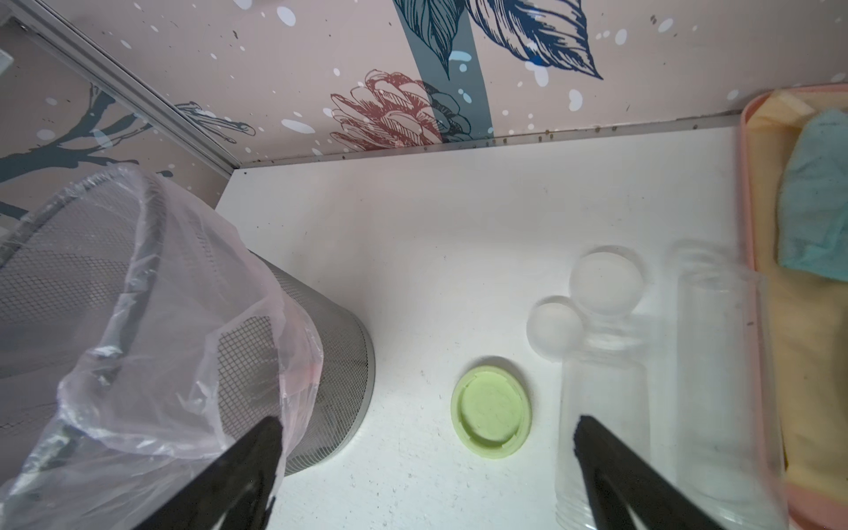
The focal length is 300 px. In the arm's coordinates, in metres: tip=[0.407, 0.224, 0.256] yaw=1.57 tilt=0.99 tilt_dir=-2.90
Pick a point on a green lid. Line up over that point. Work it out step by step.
Green lid: at (490, 403)
Going straight down, the gripper lands at: (509, 431)
Offset right in the picture ≈ -0.016 m
Offset up in the picture ≈ 0.023 m
Picture right, in the arm's axes = (cos(yaw), sin(yaw)) = (cos(1.57), sin(1.57)) = (0.001, 1.000)
Picture up, in the arm's axes = (-sin(yaw), cos(yaw)) = (-1.000, 0.001)
Move = offset right · picture right + offset up · picture up = -0.016 · (0.001, 1.000) + 0.023 · (-1.000, 0.001) = (-0.023, -0.016) m
Target = tip + move = (0.407, 0.224) + (-0.023, -0.016) = (0.384, 0.208) m
Distance to move = √((-0.023)² + (-0.016)²) = 0.028 m
Lined up before the move (within 0.02 m)? 0.028 ≥ 0.02, so no
